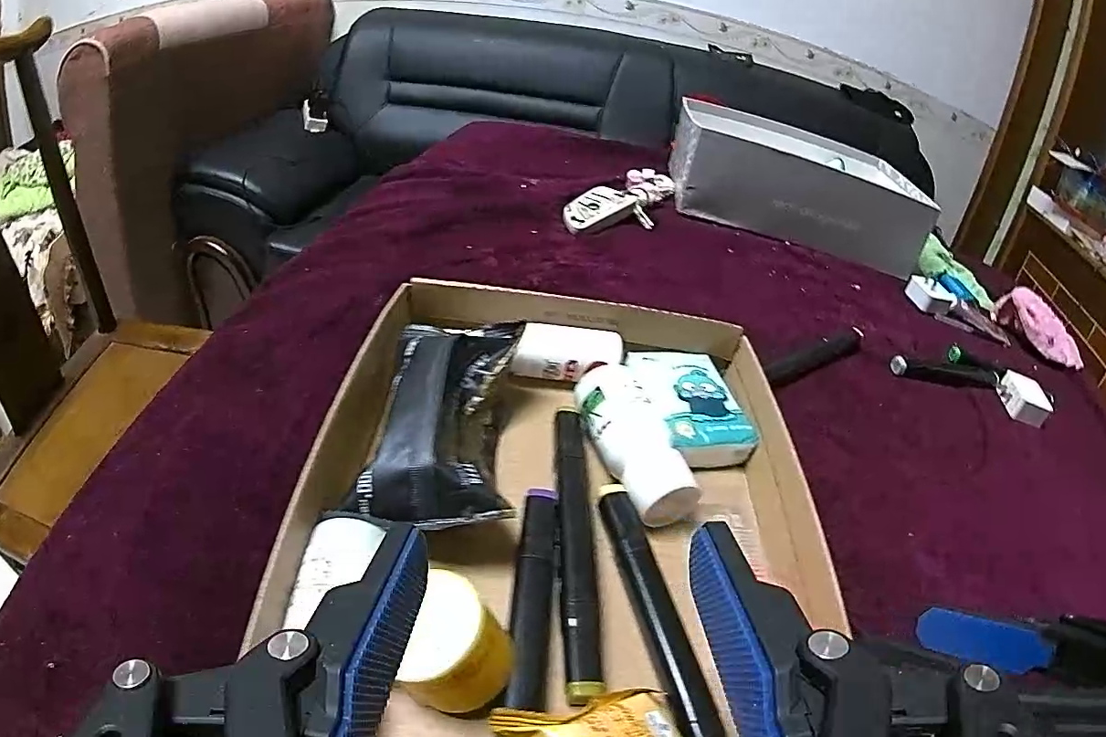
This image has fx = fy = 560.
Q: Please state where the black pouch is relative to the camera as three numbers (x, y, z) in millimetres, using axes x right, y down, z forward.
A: (-44, 28, 200)
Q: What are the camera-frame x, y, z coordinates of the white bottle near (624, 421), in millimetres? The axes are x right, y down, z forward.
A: (32, 12, 250)
